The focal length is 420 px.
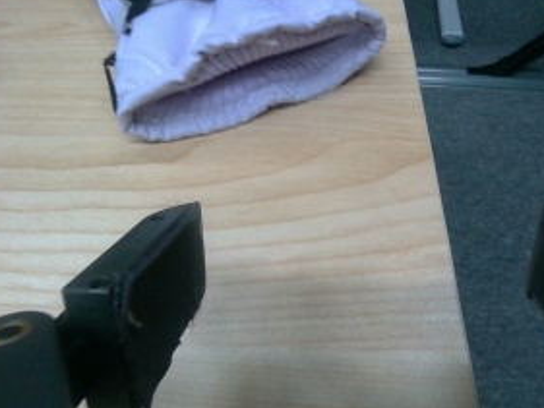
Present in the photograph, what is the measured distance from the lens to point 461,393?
0.104m

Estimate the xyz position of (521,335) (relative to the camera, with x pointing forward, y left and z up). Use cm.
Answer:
(73.3, -46.9, -24.8)

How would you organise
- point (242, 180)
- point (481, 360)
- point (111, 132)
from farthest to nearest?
point (481, 360) > point (111, 132) > point (242, 180)

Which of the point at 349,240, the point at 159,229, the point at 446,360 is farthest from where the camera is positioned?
the point at 349,240

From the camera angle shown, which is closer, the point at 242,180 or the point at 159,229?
the point at 159,229

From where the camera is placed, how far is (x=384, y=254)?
0.133 meters

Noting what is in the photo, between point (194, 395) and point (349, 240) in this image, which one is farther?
point (349, 240)

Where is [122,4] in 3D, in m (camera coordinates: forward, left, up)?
(0.201, 0.067, 0.091)

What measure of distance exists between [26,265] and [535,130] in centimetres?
123.9

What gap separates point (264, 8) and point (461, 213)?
86.9 centimetres

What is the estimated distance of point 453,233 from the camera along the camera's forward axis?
0.886 m

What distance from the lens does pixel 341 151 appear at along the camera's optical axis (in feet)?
0.544

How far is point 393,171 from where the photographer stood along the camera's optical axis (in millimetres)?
157

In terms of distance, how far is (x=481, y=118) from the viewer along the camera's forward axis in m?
1.112

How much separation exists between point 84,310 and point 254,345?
62 millimetres

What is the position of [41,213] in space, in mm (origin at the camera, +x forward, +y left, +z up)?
(161, 81, -4)

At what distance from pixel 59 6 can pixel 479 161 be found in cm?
98.8

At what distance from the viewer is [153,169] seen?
6.68 inches

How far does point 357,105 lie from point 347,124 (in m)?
0.014

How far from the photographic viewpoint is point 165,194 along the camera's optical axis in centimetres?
16.0

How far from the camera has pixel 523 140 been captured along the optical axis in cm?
104.8

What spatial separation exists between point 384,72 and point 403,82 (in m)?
0.012

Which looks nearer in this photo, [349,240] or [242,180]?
[349,240]
